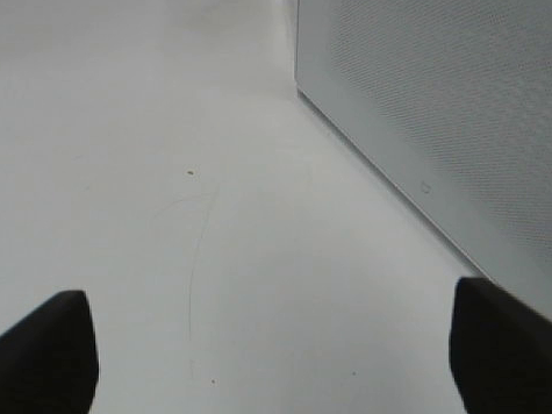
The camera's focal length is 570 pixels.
Find the distance between the point at [269, 57] and the point at [29, 357]. (in mm)
540
Find the distance between the point at [424, 128] and the point at [550, 291]. (in mm)
134
Find the distance between the point at [54, 204] and the point at [484, 401]. (in mm)
432
Camera distance of the point at [424, 128]? (in mm)
408
What's the distance from my viewpoint to the point at [29, 357]? (in mm)
93
